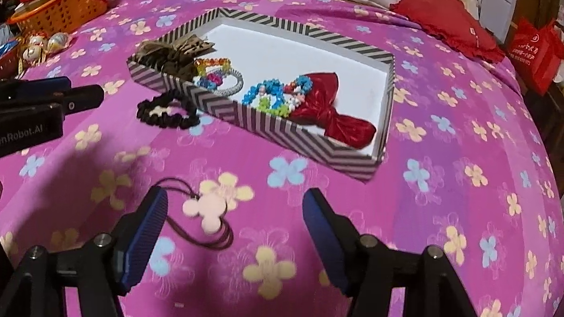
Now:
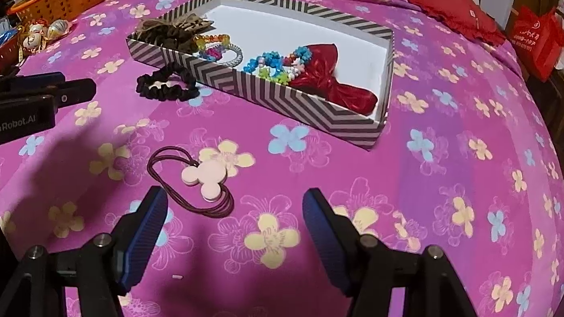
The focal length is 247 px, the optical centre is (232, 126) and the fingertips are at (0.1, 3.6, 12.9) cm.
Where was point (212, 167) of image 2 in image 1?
[212, 200]
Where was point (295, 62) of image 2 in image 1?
[296, 90]
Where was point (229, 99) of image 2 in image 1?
[230, 129]
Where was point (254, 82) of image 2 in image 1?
[254, 115]
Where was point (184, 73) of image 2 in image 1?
[185, 102]
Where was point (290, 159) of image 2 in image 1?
[288, 193]
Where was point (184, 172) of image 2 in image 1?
[185, 204]
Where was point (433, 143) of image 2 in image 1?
[429, 173]
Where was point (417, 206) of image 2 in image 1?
[410, 237]
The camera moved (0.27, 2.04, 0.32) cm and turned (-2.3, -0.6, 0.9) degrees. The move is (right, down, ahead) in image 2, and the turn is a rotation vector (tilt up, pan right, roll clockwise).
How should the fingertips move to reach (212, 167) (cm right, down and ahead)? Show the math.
Same point in image 1: (212, 200)
Lens distortion: too large to triangulate
Depth: about 19.4 cm
Right of the camera = (x - centre x) * depth / focal length = (212 - 232) * 19.4 / 247 = -1.6 cm
Down from the camera = (y - centre y) * depth / focal length = (167 - 126) * 19.4 / 247 = 3.2 cm
From the fingertips = (right, down, depth) - fingertips = (-1.6, 3.2, 19.4) - (0.1, 3.6, 12.9) = (-1.7, -0.4, 6.5) cm
Between the fingers? no
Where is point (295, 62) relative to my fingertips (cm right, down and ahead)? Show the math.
Same point in image 1: (296, 90)
Lens distortion: too large to triangulate
Depth: about 27.5 cm
Right of the camera: about 7.4 cm
Down from the camera: about -7.5 cm
From the fingertips = (right, down, depth) - fingertips = (7.4, -7.5, 27.5) - (0.1, 3.6, 12.9) = (7.3, -11.1, 14.6) cm
Between the fingers? no
